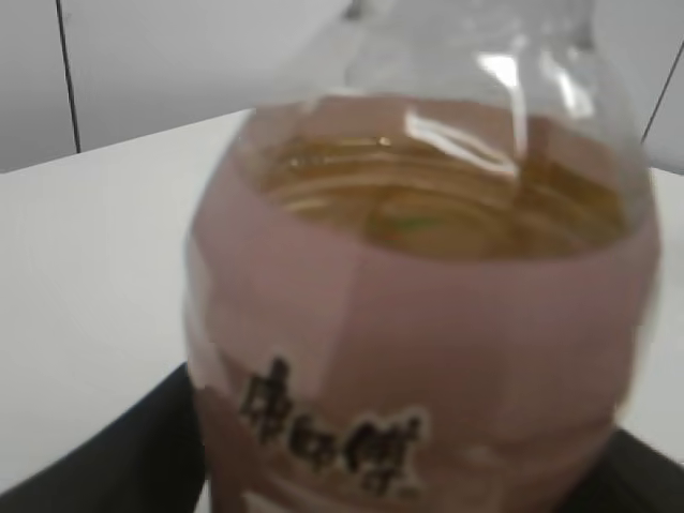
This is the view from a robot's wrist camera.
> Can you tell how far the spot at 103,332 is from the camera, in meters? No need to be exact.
0.22
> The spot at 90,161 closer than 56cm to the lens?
Yes.
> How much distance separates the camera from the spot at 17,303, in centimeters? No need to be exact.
22
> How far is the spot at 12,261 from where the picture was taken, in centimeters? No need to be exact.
25
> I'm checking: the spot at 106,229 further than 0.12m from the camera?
Yes.
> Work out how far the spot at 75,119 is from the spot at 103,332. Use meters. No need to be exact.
0.29
